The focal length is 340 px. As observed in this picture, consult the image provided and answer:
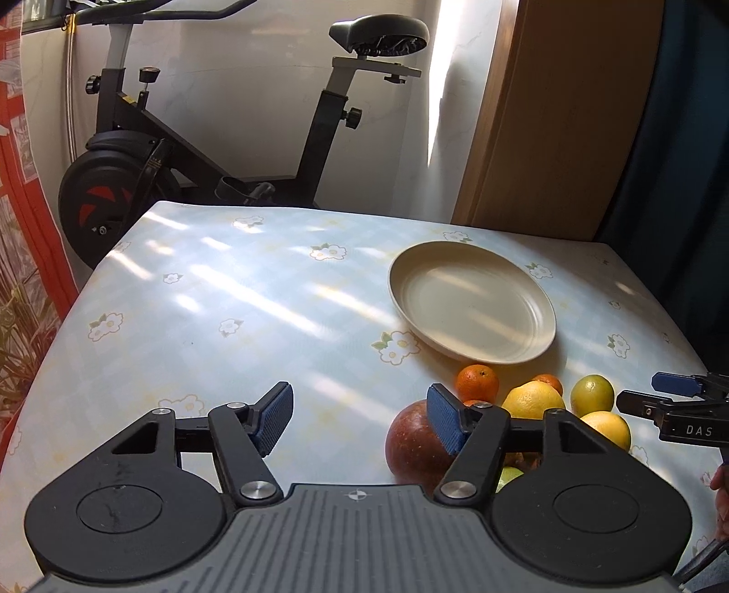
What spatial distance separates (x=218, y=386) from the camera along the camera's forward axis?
27.9cm

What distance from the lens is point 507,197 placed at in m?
0.544

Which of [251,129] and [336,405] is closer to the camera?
[336,405]

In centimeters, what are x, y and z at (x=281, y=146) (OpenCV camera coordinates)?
(-25.4, -53.1, 101.1)

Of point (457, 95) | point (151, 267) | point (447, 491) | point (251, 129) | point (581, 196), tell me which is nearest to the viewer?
point (447, 491)

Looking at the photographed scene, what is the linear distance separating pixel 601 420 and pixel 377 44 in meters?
0.753

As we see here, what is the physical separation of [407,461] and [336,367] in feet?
0.411

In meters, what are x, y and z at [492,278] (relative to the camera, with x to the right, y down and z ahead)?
(0.177, -0.040, 0.428)

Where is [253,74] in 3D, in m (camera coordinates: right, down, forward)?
(-0.323, -0.718, 0.827)

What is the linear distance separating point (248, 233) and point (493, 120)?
16.36 inches

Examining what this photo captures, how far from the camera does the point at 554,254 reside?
525mm

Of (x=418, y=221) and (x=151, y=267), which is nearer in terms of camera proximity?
(x=151, y=267)

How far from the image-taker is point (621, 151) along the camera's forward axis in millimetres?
468

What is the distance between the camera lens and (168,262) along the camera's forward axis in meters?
0.392

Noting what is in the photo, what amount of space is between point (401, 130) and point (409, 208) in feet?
1.007

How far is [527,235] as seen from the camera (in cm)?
60.3

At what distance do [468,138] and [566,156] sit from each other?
0.620ft

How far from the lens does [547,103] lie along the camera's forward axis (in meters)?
0.415

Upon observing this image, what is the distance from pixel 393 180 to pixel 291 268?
33.64 inches

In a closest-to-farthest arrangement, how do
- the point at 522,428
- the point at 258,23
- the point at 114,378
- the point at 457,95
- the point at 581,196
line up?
the point at 522,428, the point at 114,378, the point at 581,196, the point at 457,95, the point at 258,23

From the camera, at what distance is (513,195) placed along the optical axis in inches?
21.32

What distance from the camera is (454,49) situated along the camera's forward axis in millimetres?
567

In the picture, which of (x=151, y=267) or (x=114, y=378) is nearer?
(x=114, y=378)
